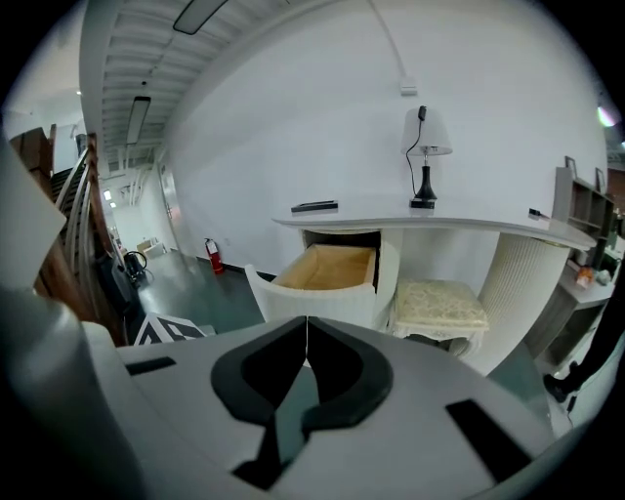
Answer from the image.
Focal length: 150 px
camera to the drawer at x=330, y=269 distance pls Around 53.2 cm.
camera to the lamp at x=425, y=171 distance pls Around 49.3 cm.
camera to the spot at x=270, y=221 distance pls Around 118.0 cm.
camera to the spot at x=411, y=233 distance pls Around 73.9 cm.
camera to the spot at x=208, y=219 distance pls Around 163.3 cm.
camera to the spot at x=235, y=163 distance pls Around 112.2 cm.
